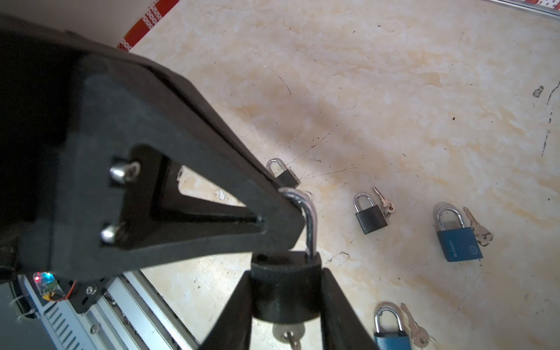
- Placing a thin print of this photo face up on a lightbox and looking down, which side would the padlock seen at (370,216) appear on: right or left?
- Right
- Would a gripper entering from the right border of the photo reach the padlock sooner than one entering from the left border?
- Yes
